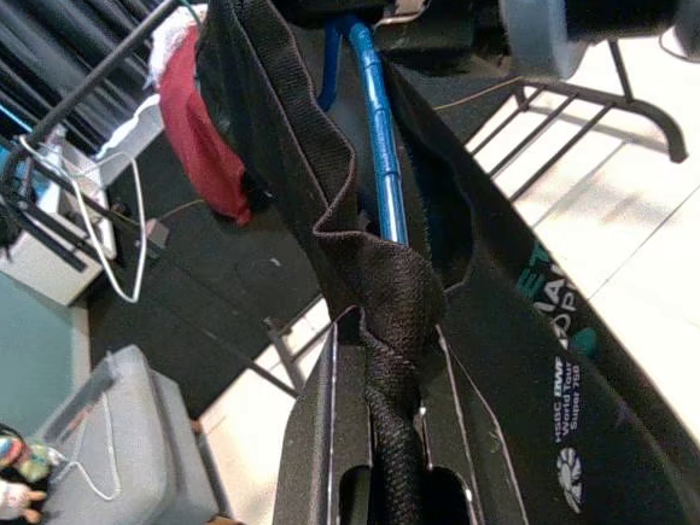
The spot at pixel (143, 419) vs the spot at pixel (439, 375), which is nearer the lens?
Answer: the spot at pixel (439, 375)
The spot at pixel (276, 95) vs the spot at pixel (336, 523), which is nearer the lens?
Answer: the spot at pixel (336, 523)
The spot at pixel (250, 24) vs the spot at pixel (406, 425), which is nearer the lens?
Answer: the spot at pixel (406, 425)
Estimate how far the spot at pixel (406, 425) lies from the spot at pixel (439, 375) in the physical scene.
Answer: around 1.1 cm
Can you tell how far the spot at pixel (86, 414) is from the camera?
Answer: around 112.0 cm
